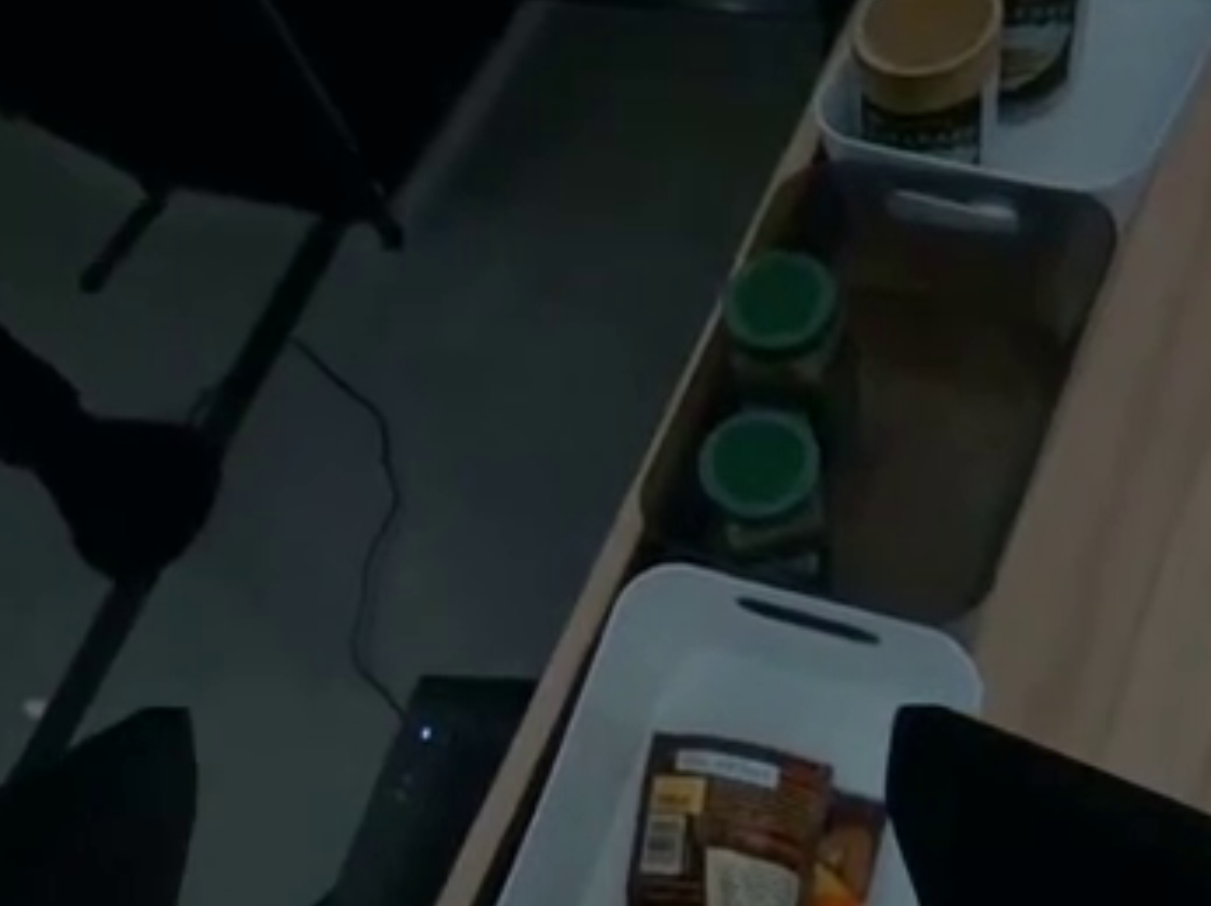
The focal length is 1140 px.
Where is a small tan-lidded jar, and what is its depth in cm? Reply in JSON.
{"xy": [925, 29], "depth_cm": 46.9}
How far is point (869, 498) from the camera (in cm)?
52.1
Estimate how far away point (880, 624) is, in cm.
42.2
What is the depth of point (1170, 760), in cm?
43.7
